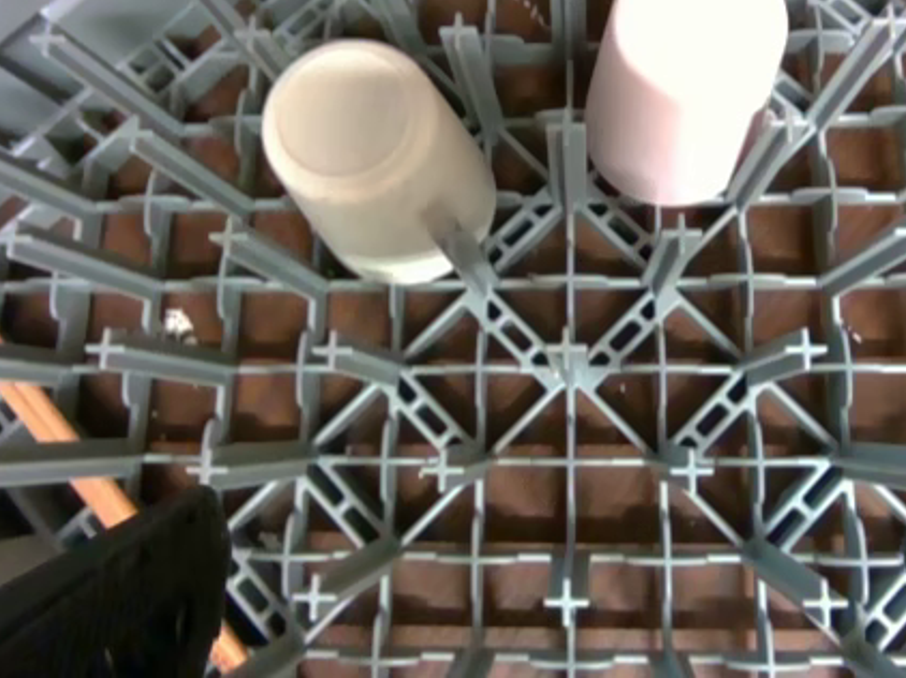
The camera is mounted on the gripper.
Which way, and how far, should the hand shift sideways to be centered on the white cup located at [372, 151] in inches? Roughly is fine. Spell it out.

Two inches to the left

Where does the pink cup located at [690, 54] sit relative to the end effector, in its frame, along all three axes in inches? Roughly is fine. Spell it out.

Two inches to the right, then two inches up, then six inches forward

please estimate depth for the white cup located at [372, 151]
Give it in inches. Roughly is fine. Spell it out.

Nine inches

